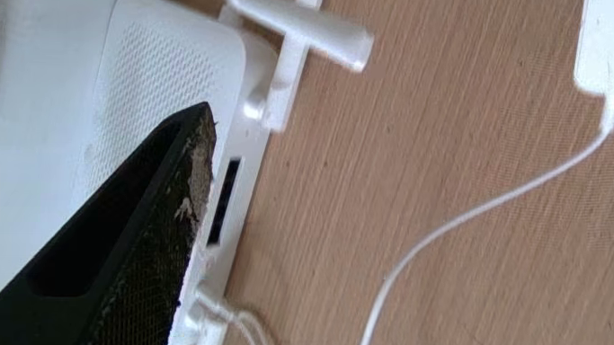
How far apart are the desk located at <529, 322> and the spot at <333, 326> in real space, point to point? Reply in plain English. Going straight from the desk located at <529, 322> to the spot at <333, 326> covers 4.6 inches.
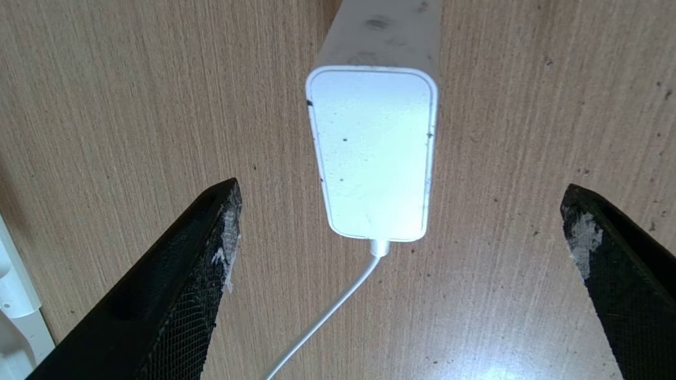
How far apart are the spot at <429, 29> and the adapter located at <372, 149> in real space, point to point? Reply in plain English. Going straight from the spot at <429, 29> to the adapter located at <372, 149> covers 1.2 inches.
